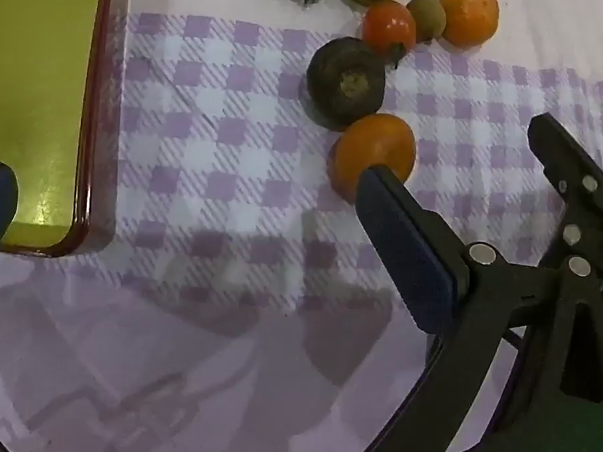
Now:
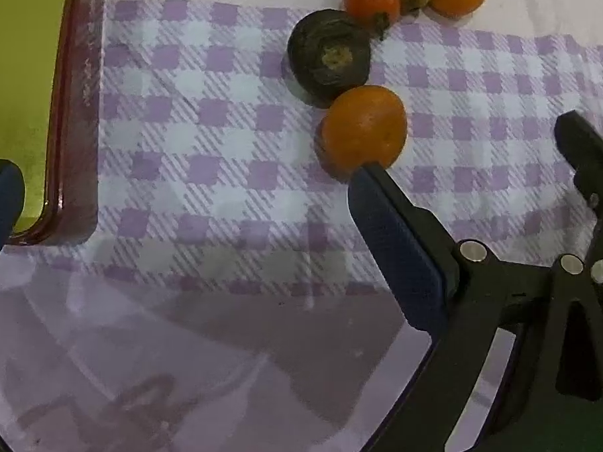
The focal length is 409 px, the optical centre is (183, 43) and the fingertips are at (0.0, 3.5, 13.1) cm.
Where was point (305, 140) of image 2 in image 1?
[318, 162]
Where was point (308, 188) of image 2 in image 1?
[318, 208]
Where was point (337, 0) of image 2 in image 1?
[355, 26]
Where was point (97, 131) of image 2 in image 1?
[117, 144]
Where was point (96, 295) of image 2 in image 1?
[111, 303]
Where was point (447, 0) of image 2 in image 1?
[460, 31]
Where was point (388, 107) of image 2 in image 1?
[398, 136]
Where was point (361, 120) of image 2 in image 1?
[373, 147]
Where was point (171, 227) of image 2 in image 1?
[186, 240]
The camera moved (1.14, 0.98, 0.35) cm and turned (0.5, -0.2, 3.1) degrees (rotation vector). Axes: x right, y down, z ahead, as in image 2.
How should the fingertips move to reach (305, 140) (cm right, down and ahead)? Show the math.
Match in image 1: (318, 162)
Lens distortion: too large to triangulate
Depth ≈ 17.0 cm
Right of the camera ≈ 5.3 cm
Down from the camera ≈ 4.3 cm
Offset = (right, down, depth) - fingertips = (5.3, 4.3, 17.0) - (0.0, 3.5, 13.1) = (5.3, 0.8, 3.9) cm
Between the fingers? no
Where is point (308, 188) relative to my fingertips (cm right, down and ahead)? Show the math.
Match in image 1: (318, 208)
Lens distortion: too large to triangulate
Depth ≈ 16.0 cm
Right of the camera ≈ 5.3 cm
Down from the camera ≈ 6.2 cm
Offset = (right, down, depth) - fingertips = (5.3, 6.2, 16.0) - (0.0, 3.5, 13.1) = (5.3, 2.7, 2.9) cm
Between the fingers? no
